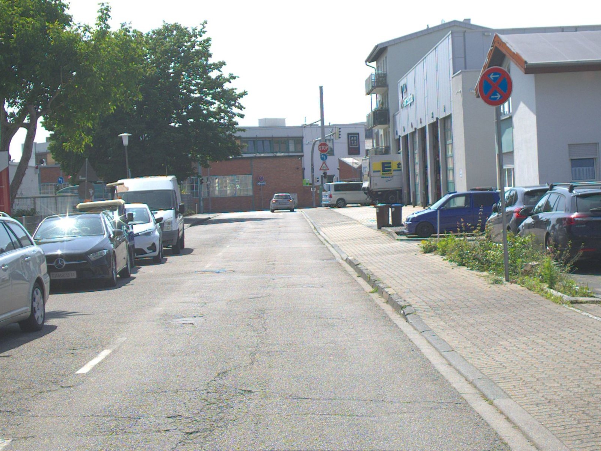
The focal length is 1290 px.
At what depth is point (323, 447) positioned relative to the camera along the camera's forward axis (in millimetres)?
7969

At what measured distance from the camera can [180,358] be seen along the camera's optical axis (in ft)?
40.4

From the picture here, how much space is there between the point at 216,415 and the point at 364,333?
18.0 feet

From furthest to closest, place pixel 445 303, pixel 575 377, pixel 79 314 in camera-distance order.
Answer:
pixel 79 314, pixel 445 303, pixel 575 377

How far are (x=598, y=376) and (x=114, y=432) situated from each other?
404 cm

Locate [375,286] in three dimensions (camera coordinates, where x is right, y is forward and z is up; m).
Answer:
(1.25, 21.42, -1.00)

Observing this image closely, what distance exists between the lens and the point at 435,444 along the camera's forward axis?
8031 mm

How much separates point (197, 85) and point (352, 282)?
57921 mm

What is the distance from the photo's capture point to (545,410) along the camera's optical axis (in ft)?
29.9

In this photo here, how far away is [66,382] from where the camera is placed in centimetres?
1124

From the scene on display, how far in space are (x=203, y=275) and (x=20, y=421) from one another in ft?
52.6

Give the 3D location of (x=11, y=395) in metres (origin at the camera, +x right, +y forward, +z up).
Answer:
(-2.35, 10.48, -1.37)

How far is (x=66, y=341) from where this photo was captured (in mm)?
14470

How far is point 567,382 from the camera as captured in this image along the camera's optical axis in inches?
397

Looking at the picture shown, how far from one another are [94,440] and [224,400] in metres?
1.71

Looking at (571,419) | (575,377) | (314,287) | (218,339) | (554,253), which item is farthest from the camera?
(314,287)

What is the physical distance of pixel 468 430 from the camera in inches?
338

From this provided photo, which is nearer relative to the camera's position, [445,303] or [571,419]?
[571,419]

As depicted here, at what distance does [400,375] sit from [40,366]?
353cm

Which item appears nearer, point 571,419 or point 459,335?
point 571,419

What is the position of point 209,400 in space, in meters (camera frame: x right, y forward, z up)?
(-0.69, 9.84, -1.33)

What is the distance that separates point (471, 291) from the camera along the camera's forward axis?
17.9 meters

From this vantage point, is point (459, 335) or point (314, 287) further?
point (314, 287)
